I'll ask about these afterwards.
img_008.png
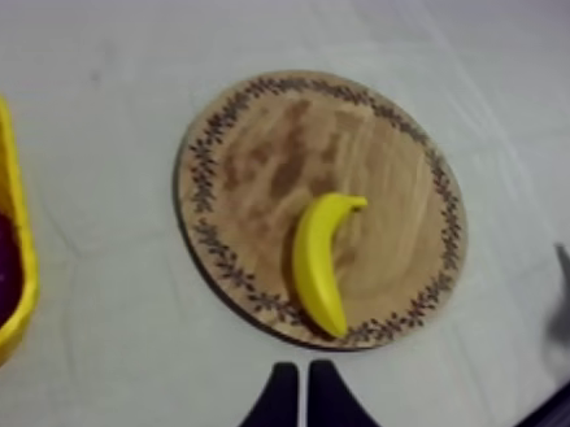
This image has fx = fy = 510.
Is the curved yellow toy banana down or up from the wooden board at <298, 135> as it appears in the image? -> Down.
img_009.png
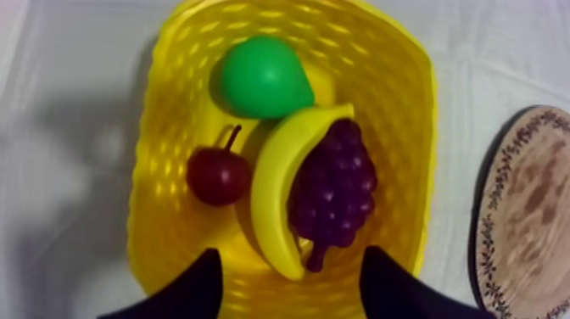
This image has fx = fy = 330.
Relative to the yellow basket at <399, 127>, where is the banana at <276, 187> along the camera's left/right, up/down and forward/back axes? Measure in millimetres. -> Left by 95 millimetres, then down by 46 millimetres, then forward by 15 millimetres.
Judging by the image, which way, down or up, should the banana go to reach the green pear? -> Up.
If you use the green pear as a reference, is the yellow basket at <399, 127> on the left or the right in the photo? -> Right.
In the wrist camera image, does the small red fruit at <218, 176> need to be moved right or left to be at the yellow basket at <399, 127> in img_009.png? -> Right.
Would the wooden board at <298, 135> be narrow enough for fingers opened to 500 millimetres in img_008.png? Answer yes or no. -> Yes.
